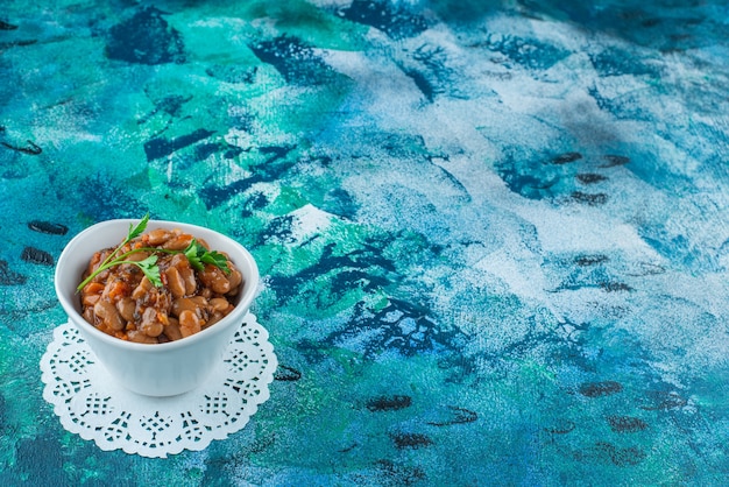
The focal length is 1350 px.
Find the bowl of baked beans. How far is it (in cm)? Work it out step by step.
Pixel: (155, 298)
Edges: (55, 275), (241, 319)
Span in the image = √((241 - 55)² + (319 - 275)²) = 191 px
Actual span ≈ 10.0 cm
Depth = focal length × actual span / span in the image = 1350 × 10.0 / 191 = 70.7 cm
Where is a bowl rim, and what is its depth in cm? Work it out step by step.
Pixel: (165, 346)
Edges: (54, 283), (256, 288)
Span in the image = √((256 - 54)² + (288 - 283)²) = 202 px
Actual span ≈ 10.6 cm
Depth = focal length × actual span / span in the image = 1350 × 10.6 / 202 = 70.8 cm
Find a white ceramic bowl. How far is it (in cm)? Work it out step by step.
Pixel: (167, 355)
Edges: (59, 258), (220, 358)
Span in the image = √((220 - 59)² + (358 - 258)²) = 190 px
Actual span ≈ 9.9 cm
Depth = focal length × actual span / span in the image = 1350 × 9.9 / 190 = 70.3 cm
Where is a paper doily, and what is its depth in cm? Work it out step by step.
Pixel: (157, 414)
Edges: (45, 400), (267, 393)
Span in the image = √((267 - 45)² + (400 - 393)²) = 222 px
Actual span ≈ 12.0 cm
Depth = focal length × actual span / span in the image = 1350 × 12.0 / 222 = 73.0 cm
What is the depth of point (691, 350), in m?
0.821
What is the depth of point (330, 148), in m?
0.957
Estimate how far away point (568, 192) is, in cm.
94.4
